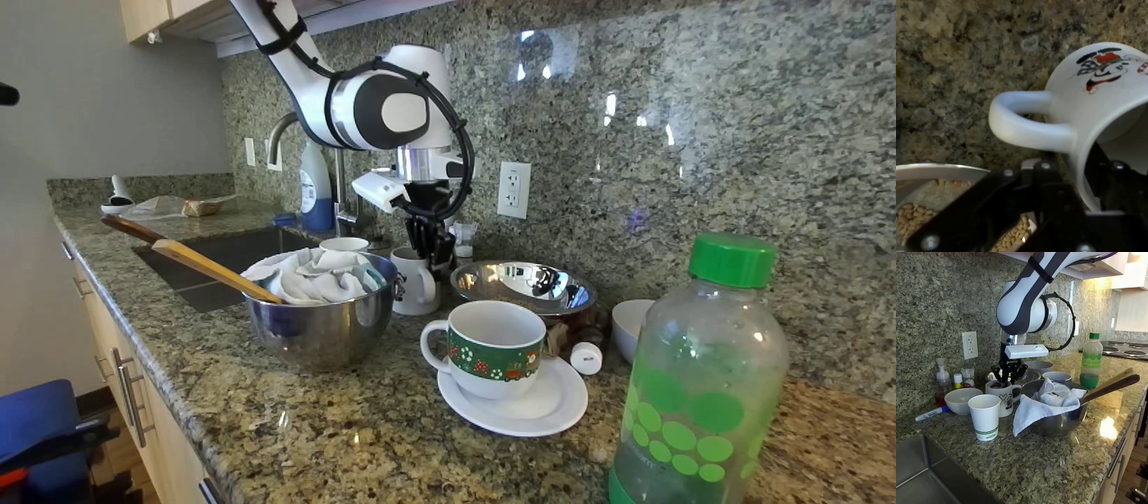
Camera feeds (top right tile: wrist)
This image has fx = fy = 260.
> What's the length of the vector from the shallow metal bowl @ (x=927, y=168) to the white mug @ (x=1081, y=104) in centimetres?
Looks like 9.9 cm.
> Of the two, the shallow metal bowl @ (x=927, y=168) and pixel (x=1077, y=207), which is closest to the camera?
Going with pixel (x=1077, y=207).
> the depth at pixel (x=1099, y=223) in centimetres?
The depth is 9.0 cm.
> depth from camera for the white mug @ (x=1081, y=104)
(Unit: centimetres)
It's 14.9 cm away.
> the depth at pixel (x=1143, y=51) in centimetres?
About 21.2 cm from the camera.
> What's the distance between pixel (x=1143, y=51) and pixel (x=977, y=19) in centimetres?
13.5 cm or so.
